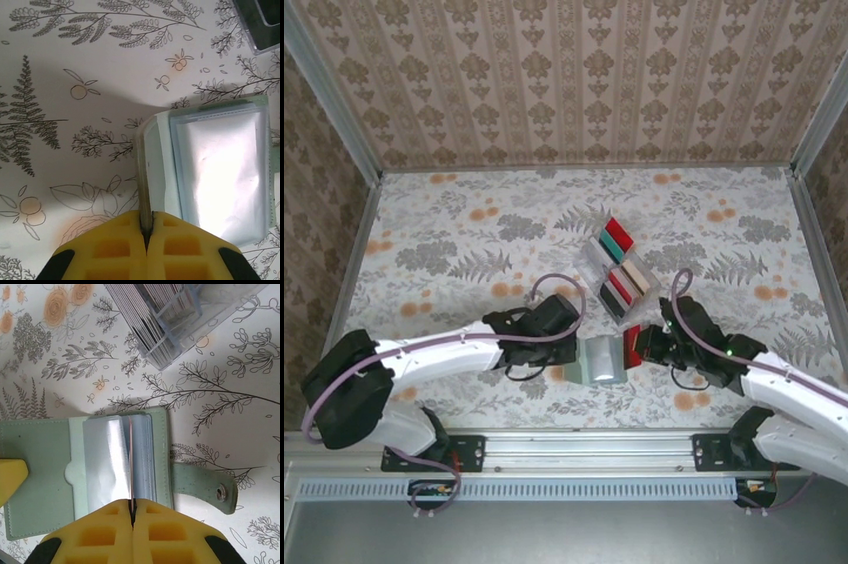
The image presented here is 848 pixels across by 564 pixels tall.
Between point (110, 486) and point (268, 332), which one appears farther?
point (110, 486)

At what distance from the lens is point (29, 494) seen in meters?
0.194

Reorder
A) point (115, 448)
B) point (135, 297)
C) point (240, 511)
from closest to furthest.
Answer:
point (135, 297) < point (240, 511) < point (115, 448)

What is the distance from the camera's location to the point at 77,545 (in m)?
0.060

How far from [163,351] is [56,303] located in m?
0.162

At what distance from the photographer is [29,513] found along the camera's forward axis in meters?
0.193

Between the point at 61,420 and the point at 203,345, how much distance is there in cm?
13.6

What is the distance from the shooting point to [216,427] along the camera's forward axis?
15.3 centimetres

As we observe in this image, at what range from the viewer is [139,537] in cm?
6.3

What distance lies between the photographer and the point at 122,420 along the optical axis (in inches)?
6.57

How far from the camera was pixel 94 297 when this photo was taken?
8.26 inches

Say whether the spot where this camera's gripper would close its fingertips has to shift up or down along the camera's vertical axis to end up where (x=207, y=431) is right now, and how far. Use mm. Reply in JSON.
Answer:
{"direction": "up", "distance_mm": 31}

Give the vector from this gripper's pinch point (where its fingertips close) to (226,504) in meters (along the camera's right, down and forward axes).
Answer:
(0.054, 0.012, 0.042)

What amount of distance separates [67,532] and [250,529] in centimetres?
12.3

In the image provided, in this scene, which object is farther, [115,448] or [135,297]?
[115,448]

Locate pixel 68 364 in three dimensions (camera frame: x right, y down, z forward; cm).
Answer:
(-7.4, -6.1, 23.1)

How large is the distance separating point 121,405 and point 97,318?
0.086 m

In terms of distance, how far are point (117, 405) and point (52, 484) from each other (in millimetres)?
94

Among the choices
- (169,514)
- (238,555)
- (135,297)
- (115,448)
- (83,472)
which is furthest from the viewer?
(83,472)

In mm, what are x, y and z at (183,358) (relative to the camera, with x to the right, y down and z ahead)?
(31, -47, 164)

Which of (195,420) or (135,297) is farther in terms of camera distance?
(195,420)

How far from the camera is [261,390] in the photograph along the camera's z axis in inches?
5.45

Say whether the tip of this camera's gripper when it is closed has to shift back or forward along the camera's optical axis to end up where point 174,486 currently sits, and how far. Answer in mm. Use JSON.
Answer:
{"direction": "forward", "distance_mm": 76}

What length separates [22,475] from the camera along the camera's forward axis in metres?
0.184

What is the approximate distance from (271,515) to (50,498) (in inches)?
6.75

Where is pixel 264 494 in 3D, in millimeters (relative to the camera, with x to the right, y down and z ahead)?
(74, 42, 139)

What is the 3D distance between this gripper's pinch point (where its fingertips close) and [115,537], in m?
0.024
